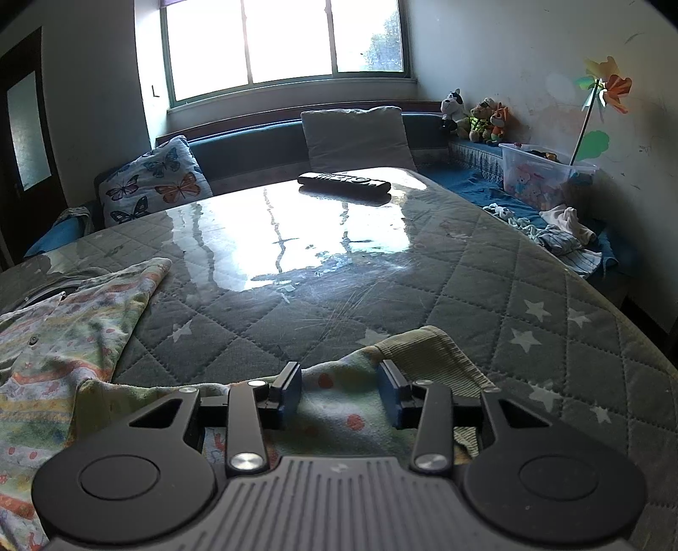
What's the distance from my viewpoint to the toy bin at 547,174? 3.3 ft.
Which is closer: the black remote at 343,182, the butterfly pillow at 157,182? The black remote.
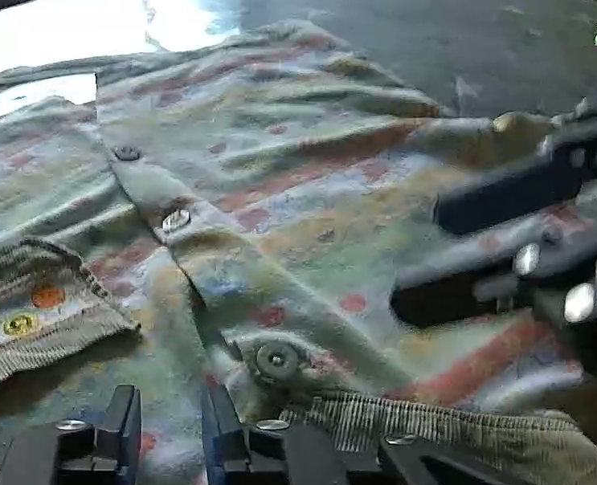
What's the distance from my viewpoint to pixel 514,340? 0.6 ft.
Which is closer: pixel 178,308, the tabletop at 450,29? Pixel 178,308.
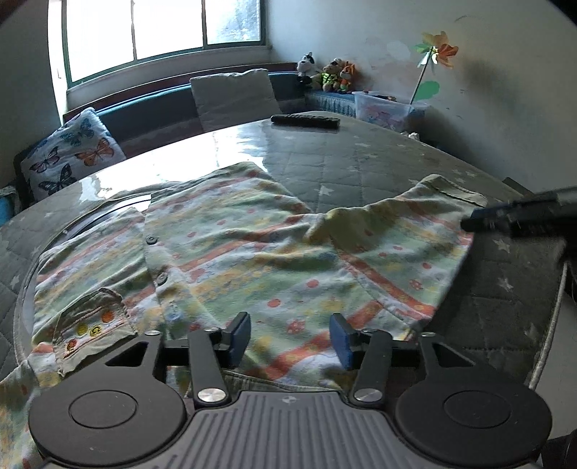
What's the distance from my viewpoint to pixel 251,302? 0.6 ft.
Which is closer: the butterfly pillow at 72,154, pixel 177,133? The butterfly pillow at 72,154.
